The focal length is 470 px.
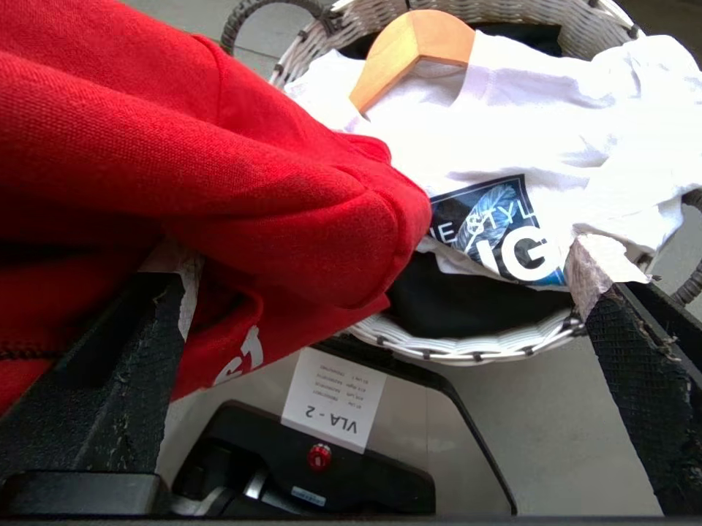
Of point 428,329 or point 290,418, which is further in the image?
point 290,418

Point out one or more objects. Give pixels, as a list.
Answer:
- tan wooden hanger (412,51)

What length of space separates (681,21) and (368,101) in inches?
23.13

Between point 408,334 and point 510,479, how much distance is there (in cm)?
44.0

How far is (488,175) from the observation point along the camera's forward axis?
0.41 m

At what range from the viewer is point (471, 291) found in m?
0.45

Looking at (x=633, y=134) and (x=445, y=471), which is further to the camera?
(x=445, y=471)

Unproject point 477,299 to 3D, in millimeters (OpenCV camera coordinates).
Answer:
(119, 34, 445)

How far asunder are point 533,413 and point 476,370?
0.11 metres

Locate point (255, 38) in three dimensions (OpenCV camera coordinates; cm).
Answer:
(-16.3, -38.7, 81.4)

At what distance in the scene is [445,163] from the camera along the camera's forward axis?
0.41 meters

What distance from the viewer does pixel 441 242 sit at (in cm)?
42.5

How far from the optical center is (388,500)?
1.764 ft

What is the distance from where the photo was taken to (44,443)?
0.07 m

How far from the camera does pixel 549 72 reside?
39.7 centimetres

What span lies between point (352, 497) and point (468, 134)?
41.8cm

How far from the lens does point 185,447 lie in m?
0.58

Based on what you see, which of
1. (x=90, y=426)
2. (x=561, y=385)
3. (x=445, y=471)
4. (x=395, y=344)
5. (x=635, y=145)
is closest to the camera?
(x=90, y=426)
